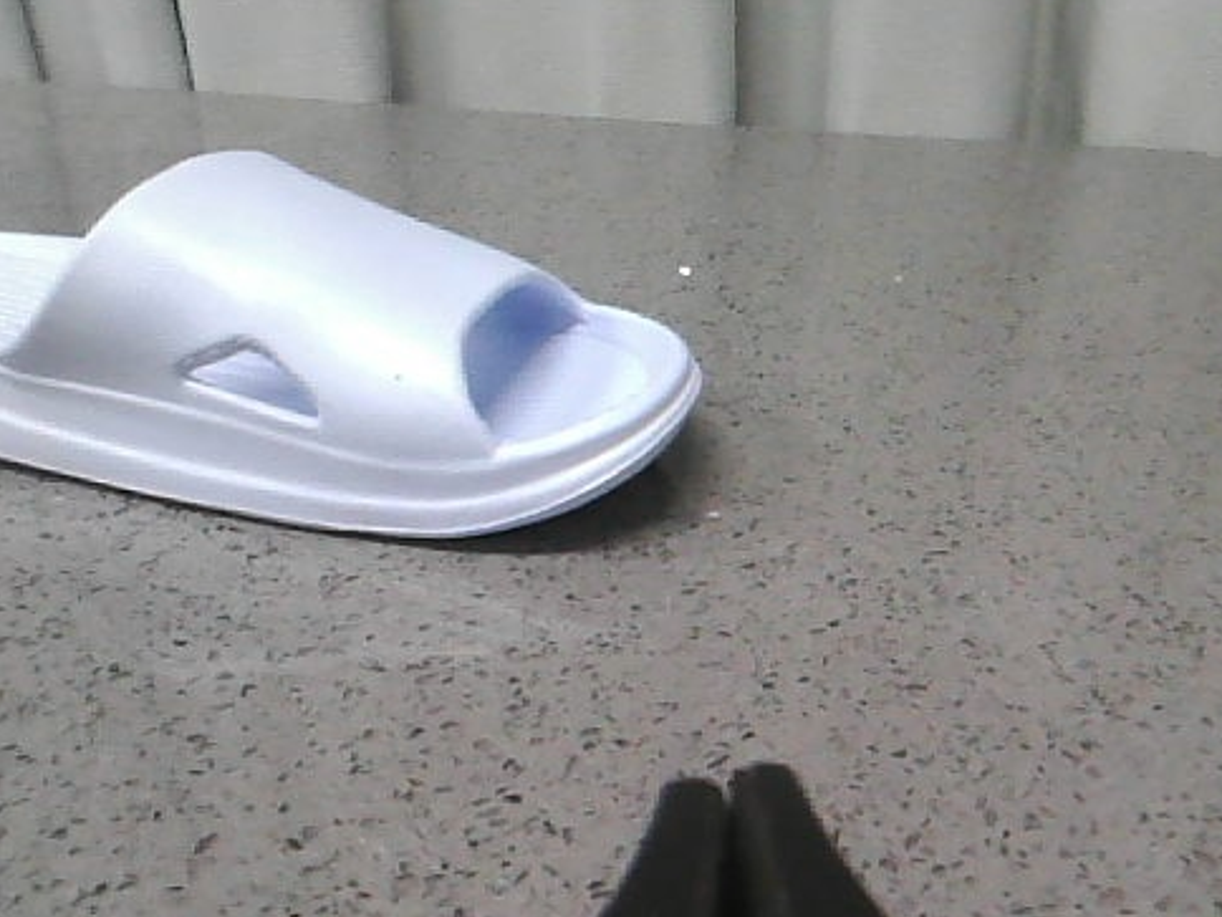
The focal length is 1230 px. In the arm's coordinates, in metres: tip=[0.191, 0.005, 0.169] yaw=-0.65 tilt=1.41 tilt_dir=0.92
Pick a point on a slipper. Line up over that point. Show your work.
Slipper: at (321, 352)
Where the gripper would land: below the picture
Gap right in the picture ≈ -0.083 m
Gap up in the picture ≈ 0.159 m
Picture right, in the arm's axes = (cos(yaw), sin(yaw)) = (cos(-0.65), sin(-0.65)) = (0.796, -0.605)
Picture up, in the arm's axes = (-sin(yaw), cos(yaw)) = (0.605, 0.796)
Move = gap right × picture right + gap up × picture up = -0.083 × (0.796, -0.605) + 0.159 × (0.605, 0.796) = (0.030, 0.177) m
Goal = tip + move = (0.191, 0.005) + (0.030, 0.177) = (0.221, 0.182) m
Length of the move = √(0.030² + 0.177²) = 0.180 m
Already lined up (within 0.02 m)? 0.180 ≥ 0.02, so no
